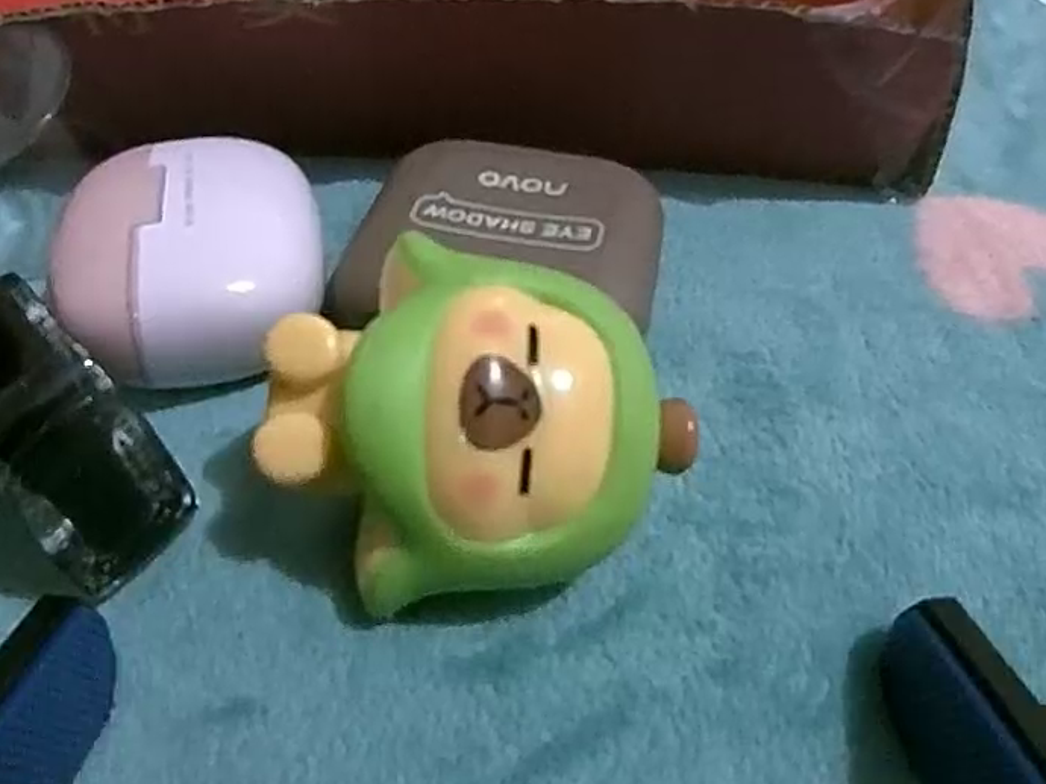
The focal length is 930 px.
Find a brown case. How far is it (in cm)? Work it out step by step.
Location: (573, 214)
Edges: (357, 234), (662, 236)
Span in the image = √((662 − 357)² + (236 − 234)²) = 305 px
True span ≈ 4.8 cm
Distance from the camera = focal length × true span ÷ span in the image = 930 × 4.8 ÷ 305 = 14.6 cm
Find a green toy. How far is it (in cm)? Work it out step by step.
Location: (497, 426)
Edges: (382, 304), (572, 576)
Span in the image = √((572 − 382)² + (576 − 304)²) = 332 px
True span ≈ 3.8 cm
Distance from the camera = focal length × true span ÷ span in the image = 930 × 3.8 ÷ 332 = 10.6 cm
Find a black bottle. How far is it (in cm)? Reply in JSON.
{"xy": [35, 413], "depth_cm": 9.8}
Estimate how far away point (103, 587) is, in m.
0.111
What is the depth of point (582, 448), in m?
0.100
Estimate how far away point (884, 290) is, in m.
0.161
